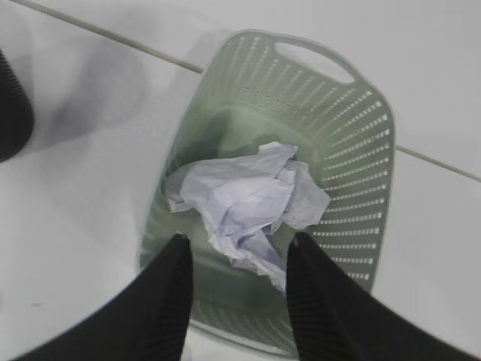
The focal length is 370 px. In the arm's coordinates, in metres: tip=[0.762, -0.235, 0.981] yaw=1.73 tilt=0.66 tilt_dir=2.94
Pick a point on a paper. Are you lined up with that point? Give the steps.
Paper: at (248, 199)
Where the gripper would land if lowered vertically: (171, 239)
Error right in the picture ~ 0.048 m
Error up in the picture ~ 0.029 m
Picture right, in the arm's axes = (cos(yaw), sin(yaw)) = (cos(1.73), sin(1.73)) = (-0.159, 0.987)
Picture up, in the arm's axes = (-sin(yaw), cos(yaw)) = (-0.987, -0.159)
Move = error right * picture right + error up * picture up = 0.048 * (-0.159, 0.987) + 0.029 * (-0.987, -0.159) = (-0.036, 0.043) m
Target = tip + move = (0.762, -0.235) + (-0.036, 0.043) = (0.726, -0.192) m
Length of the move = sqrt((-0.036)**2 + 0.043**2) = 0.056 m
Lined up (within 0.02 m)? 0.056 >= 0.02, so no
